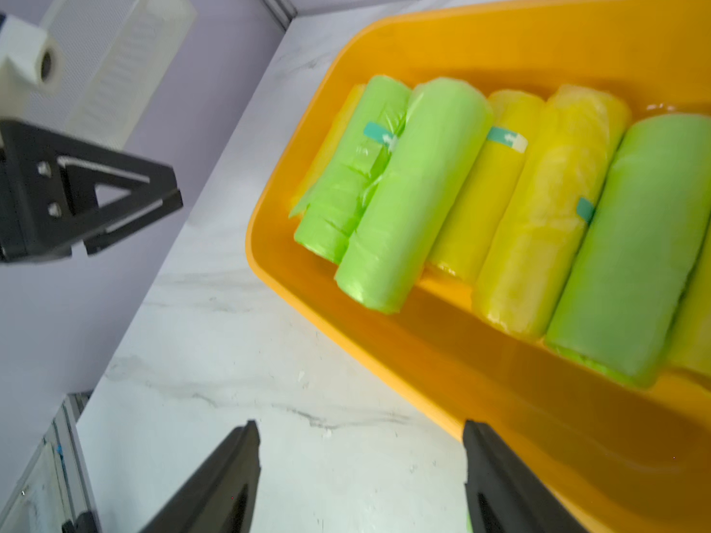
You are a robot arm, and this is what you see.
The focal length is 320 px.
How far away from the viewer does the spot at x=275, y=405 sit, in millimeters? 316 millimeters
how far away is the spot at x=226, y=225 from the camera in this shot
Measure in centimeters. 45.7 centimeters
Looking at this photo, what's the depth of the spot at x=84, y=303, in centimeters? 52.0 centimeters
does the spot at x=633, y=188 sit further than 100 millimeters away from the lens yes
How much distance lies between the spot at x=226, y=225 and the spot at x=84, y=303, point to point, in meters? 0.281 meters
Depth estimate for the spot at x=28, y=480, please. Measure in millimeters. 527 millimeters
